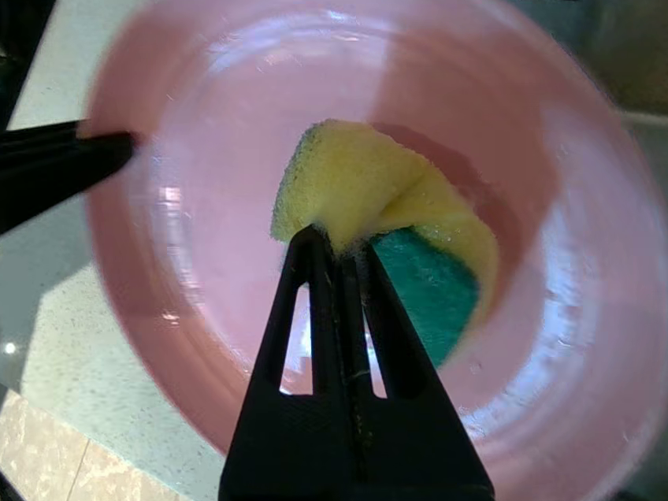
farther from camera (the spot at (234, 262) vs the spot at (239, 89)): The spot at (234, 262)
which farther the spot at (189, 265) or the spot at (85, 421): The spot at (85, 421)
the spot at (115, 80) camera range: 17.6 cm
